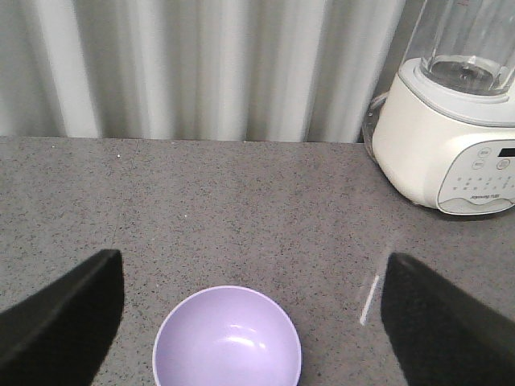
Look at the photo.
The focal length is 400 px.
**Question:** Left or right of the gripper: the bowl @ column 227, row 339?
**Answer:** left

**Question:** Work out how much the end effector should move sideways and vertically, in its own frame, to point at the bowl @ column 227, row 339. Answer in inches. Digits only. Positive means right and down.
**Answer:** (-1.1, 9.1)

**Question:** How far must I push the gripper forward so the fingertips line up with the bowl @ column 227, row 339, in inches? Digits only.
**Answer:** 8.9

